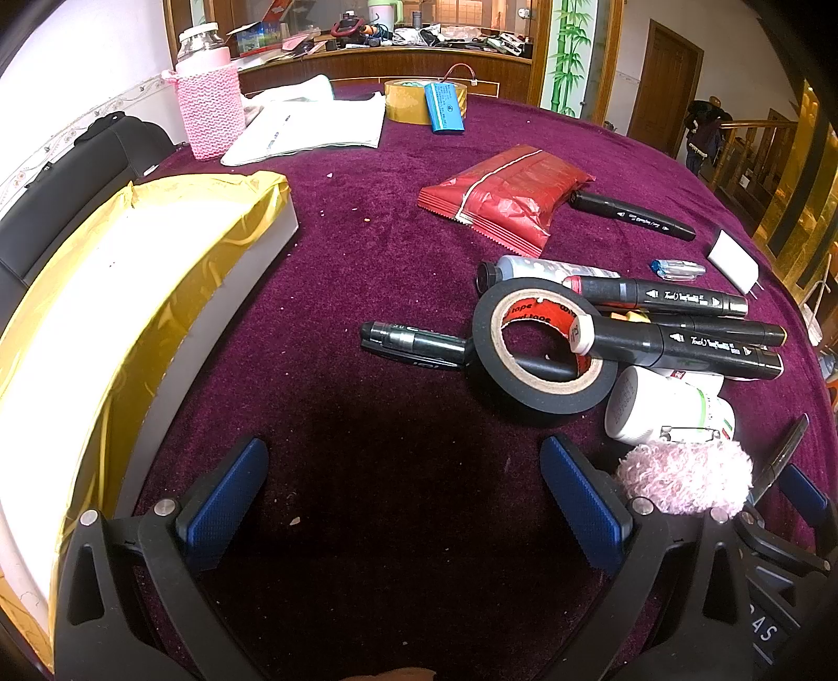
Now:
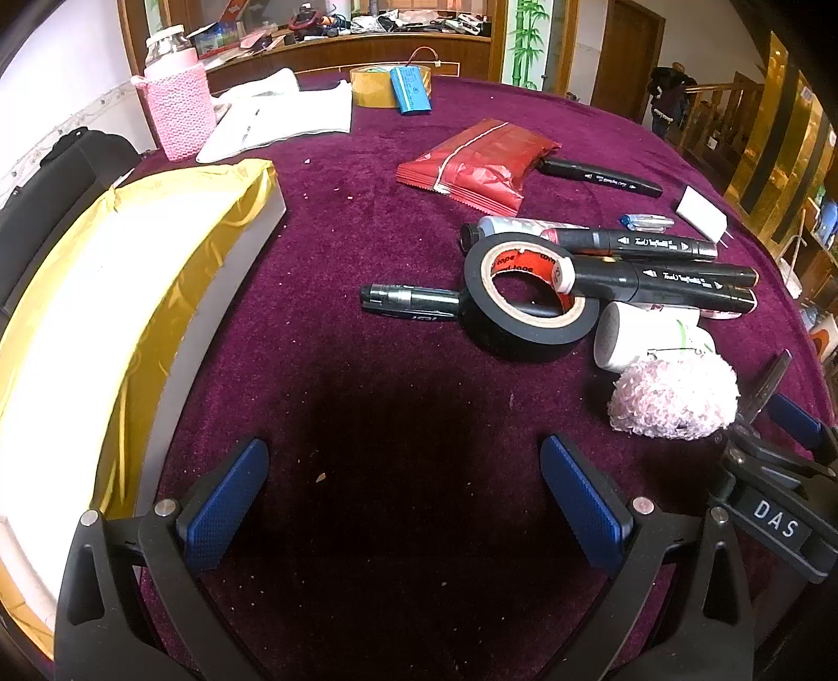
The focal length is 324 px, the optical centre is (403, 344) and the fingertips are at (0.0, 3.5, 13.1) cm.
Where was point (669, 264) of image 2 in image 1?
[697, 320]
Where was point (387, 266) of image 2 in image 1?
[395, 300]
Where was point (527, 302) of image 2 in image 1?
[540, 356]
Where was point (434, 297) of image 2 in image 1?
[439, 343]
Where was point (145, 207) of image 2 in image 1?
[160, 208]
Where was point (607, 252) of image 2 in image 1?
[633, 306]
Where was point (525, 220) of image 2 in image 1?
[548, 263]
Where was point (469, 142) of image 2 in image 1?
[498, 169]
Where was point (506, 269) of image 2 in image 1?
[521, 318]
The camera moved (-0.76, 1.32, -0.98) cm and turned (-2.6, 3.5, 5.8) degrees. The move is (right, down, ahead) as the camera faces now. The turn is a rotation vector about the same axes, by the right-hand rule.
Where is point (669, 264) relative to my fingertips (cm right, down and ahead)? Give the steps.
Match in image 1: (697, 320)
Lens distortion: too large to triangulate
Depth by eye: about 14.0 cm
Right of the camera: about 15.9 cm
Down from the camera: about -4.8 cm
Offset = (right, down, depth) - fingertips = (15.9, -4.8, 14.0) - (0.0, 3.5, 13.1) = (15.9, -8.3, 0.9) cm
Is that point where the fingertips would close? no
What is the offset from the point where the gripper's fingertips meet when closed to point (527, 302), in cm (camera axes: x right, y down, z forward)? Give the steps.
Match in image 1: (540, 356)
Lens distortion: small
With the camera's turn undone = (540, 356) rotated by (2.6, -3.5, -5.8) degrees = (517, 329)
Parallax in y = 329 - 302 = 27 px
Pixels from centre = 329 - 344 = -15 px
Depth = (focal length * move down - pixels from centre * move ahead) / parallax = (324 * 1.32 - (-15) * (-0.98)) / 27 = (427.68 - 14.7) / 27 = 412.98 / 27 = 15.3 cm
Right of the camera: about 6.2 cm
Down from the camera: about -2.1 cm
Offset = (right, down, depth) - fingertips = (6.2, -2.1, 15.3) - (0.0, 3.5, 13.1) = (6.2, -5.6, 2.2) cm
Is that point where the fingertips would close? no
